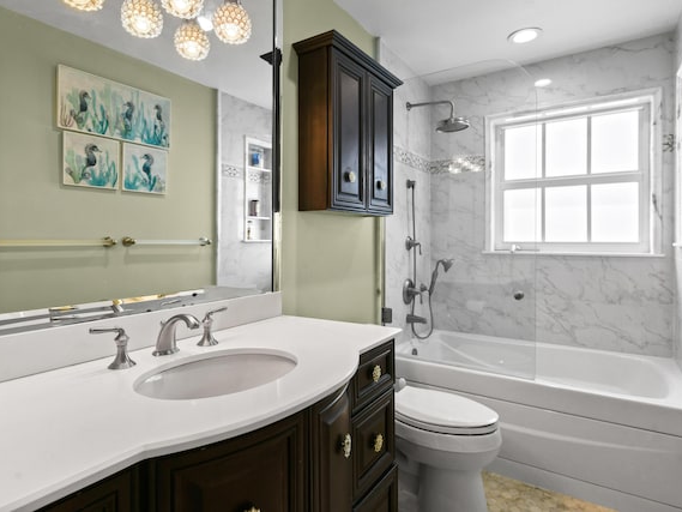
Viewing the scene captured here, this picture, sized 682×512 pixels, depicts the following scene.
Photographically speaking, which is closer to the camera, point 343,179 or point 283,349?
point 283,349

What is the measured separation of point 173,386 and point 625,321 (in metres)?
2.94

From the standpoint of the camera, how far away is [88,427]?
671mm

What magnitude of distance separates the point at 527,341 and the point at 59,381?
2.36m

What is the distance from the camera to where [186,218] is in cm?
135

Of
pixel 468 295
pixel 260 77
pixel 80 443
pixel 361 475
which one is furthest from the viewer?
pixel 468 295

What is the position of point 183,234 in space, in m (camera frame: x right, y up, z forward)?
(-0.54, 0.07, 1.35)

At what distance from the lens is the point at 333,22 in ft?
7.20

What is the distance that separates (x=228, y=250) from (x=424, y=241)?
5.20 feet

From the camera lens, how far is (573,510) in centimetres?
191

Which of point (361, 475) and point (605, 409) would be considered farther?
point (605, 409)

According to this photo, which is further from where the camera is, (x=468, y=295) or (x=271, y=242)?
(x=468, y=295)

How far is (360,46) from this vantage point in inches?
96.7

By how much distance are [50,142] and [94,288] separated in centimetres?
40

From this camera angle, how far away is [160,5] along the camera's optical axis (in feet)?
4.15

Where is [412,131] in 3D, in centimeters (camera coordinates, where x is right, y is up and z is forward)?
(49, 85, 270)

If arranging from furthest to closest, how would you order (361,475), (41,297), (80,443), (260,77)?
1. (260,77)
2. (361,475)
3. (41,297)
4. (80,443)

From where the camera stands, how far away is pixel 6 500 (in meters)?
0.47

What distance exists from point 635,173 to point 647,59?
0.74 metres

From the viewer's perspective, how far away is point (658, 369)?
2.45 metres

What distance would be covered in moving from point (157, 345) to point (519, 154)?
272 centimetres

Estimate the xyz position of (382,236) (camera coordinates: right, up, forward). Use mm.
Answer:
(276, 126, 2617)

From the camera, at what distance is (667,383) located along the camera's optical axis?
7.36 feet
